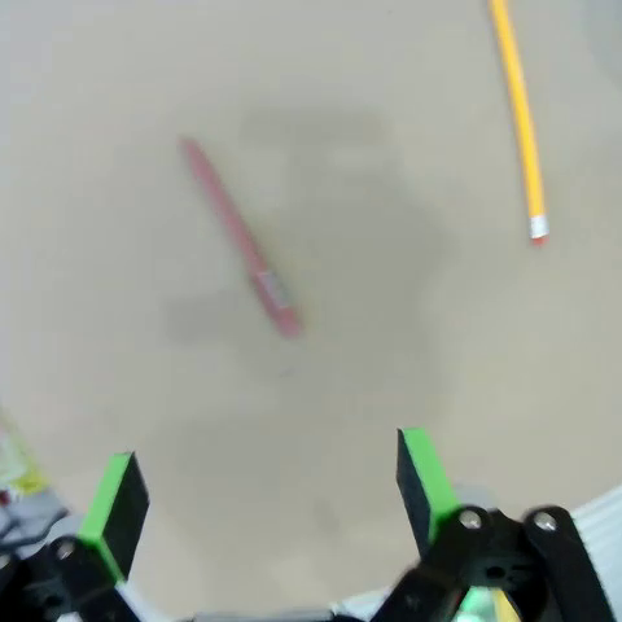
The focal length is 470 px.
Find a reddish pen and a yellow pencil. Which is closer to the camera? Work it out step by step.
Reddish pen: at (266, 281), depth ≈ 29.1 cm
Yellow pencil: at (525, 130), depth ≈ 23.5 cm
Depths: 23.5 < 29.1
Answer: yellow pencil
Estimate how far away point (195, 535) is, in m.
0.37
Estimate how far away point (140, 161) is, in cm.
28.5
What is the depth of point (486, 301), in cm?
27.5
